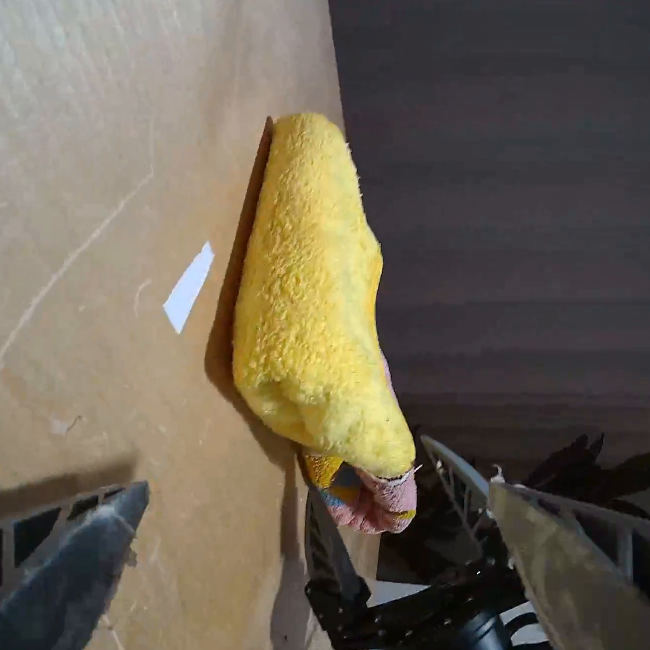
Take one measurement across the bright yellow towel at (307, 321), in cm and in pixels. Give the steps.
Real size ≈ 18.1 cm
Edge pixels: (274, 126), (331, 455)
Size in the image = sqrt((331 - 274)^2 + (455 - 126)^2) = 334 px
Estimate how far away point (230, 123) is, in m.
0.217
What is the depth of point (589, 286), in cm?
118.8
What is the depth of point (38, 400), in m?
0.114
